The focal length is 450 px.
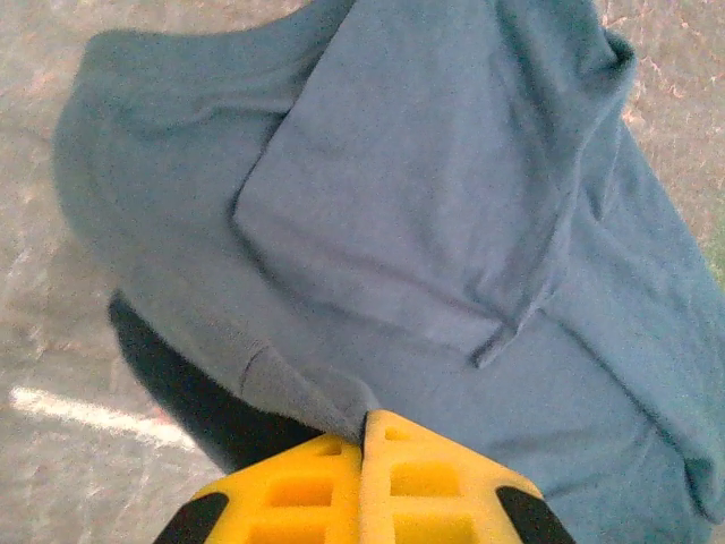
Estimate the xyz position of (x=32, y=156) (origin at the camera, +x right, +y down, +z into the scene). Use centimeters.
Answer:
(-11.9, -4.3, 16.2)

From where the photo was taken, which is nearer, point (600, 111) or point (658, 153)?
point (600, 111)

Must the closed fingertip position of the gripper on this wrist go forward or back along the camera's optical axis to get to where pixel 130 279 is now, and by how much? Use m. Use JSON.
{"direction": "forward", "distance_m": 0.078}

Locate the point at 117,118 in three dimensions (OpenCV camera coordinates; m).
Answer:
(-0.090, -0.058, 0.167)

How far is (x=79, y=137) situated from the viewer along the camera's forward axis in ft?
0.533

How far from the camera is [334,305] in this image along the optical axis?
222 mm

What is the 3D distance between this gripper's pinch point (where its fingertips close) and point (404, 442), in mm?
17

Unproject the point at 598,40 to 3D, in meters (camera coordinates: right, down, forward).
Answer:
(0.124, -0.119, 0.226)

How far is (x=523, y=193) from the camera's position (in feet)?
0.817

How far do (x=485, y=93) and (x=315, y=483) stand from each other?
0.223 metres

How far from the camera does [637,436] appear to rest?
360mm

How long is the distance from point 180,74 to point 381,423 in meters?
0.157

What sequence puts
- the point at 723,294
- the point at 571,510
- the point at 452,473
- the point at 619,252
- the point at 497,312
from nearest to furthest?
1. the point at 452,473
2. the point at 497,312
3. the point at 619,252
4. the point at 571,510
5. the point at 723,294

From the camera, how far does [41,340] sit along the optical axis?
17.5 cm

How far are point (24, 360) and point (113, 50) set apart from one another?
125 mm

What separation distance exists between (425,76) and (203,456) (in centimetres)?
21.5

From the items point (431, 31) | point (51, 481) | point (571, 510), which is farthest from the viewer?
point (571, 510)

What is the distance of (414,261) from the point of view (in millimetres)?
236

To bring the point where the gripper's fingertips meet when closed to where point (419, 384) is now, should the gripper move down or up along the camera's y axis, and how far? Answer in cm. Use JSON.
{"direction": "down", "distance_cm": 2.9}

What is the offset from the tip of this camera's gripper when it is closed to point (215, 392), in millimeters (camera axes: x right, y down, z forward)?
(-51, 7, 63)

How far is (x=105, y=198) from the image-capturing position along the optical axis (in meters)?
0.171

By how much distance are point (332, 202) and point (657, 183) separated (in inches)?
9.56

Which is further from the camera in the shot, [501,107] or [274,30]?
[501,107]

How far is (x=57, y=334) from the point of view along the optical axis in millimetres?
177

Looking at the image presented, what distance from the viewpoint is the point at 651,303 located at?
1.086ft

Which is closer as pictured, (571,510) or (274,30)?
(274,30)

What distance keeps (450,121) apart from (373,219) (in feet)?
0.214
